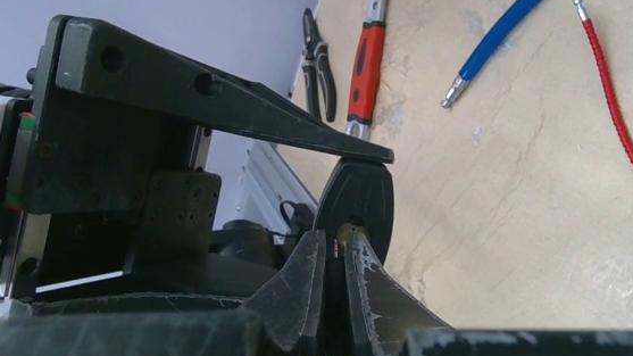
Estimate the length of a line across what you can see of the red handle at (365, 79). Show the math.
True span: about 10.4 cm
Edges: (359, 121), (374, 22)
Apparent span = sqrt((374 - 359)^2 + (121 - 22)^2) = 100 px
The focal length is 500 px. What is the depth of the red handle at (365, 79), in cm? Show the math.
Depth = focal length * true span / apparent span = 500 * 10.4 / 100 = 52.0 cm
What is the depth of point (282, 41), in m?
0.723
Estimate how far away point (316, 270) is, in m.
0.105
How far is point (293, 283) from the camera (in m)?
0.097
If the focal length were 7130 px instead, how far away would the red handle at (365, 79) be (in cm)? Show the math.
Depth = focal length * true span / apparent span = 7130 * 10.4 / 100 = 741.5 cm
